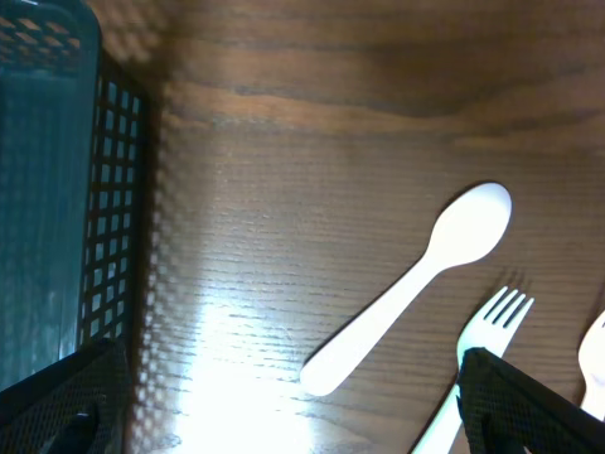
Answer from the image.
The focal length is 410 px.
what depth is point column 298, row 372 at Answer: Point column 298, row 372 is at a depth of 0.245 m.
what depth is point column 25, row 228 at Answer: Point column 25, row 228 is at a depth of 0.240 m.
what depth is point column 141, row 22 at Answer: Point column 141, row 22 is at a depth of 0.230 m.
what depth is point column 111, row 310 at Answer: Point column 111, row 310 is at a depth of 0.212 m.
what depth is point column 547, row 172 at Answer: Point column 547, row 172 is at a depth of 0.229 m.
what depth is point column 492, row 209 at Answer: Point column 492, row 209 is at a depth of 0.229 m.
